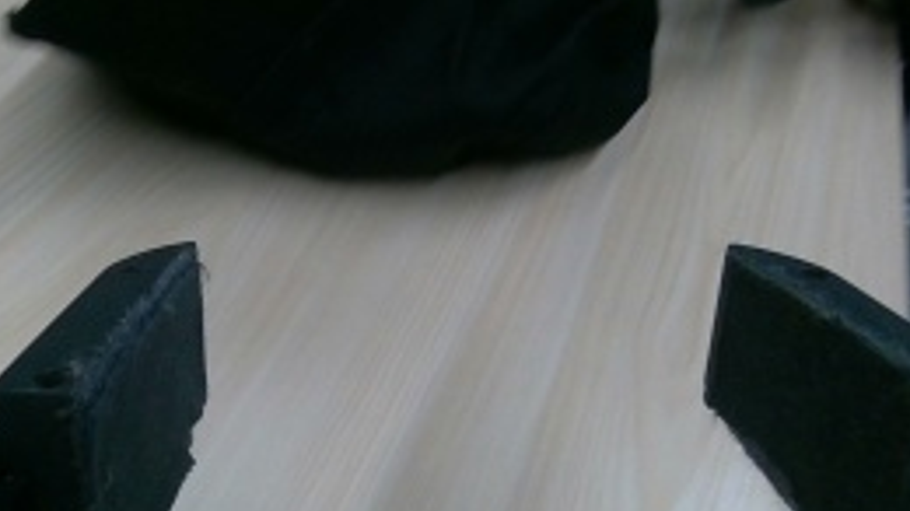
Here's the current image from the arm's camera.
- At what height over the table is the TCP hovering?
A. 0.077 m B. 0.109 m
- B. 0.109 m
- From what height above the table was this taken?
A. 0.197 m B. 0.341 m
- A. 0.197 m
